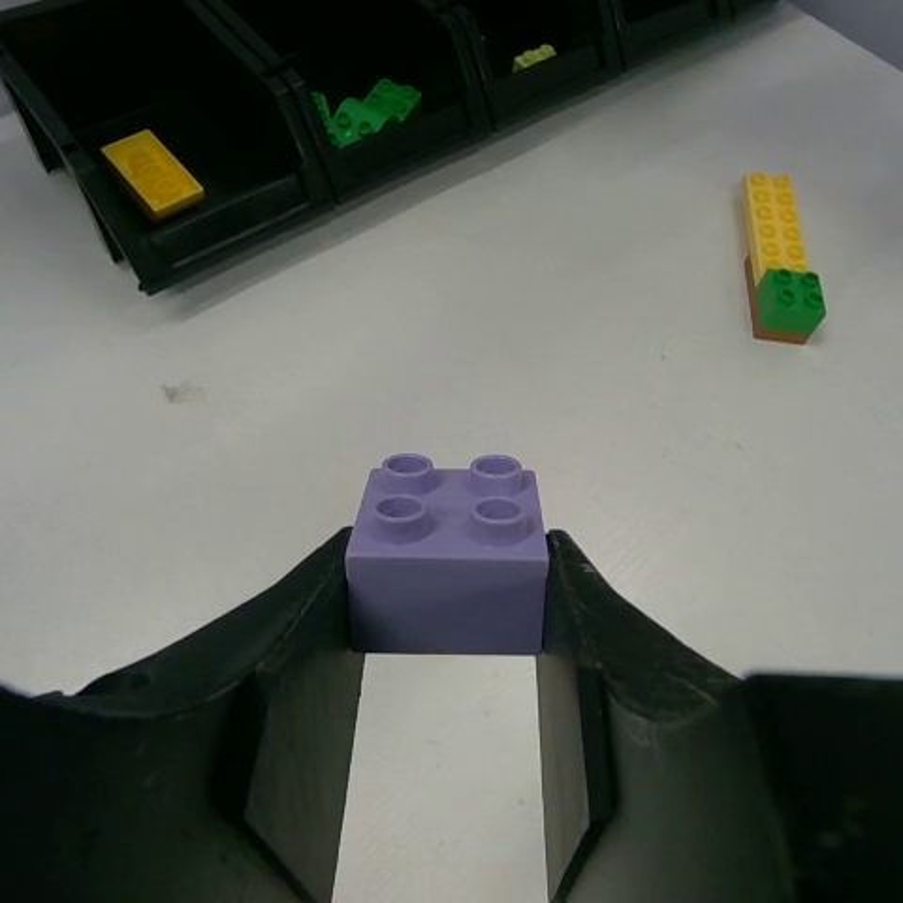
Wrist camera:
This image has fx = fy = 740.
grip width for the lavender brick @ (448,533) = 3.1 centimeters.
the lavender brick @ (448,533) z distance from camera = 11.8 centimeters.
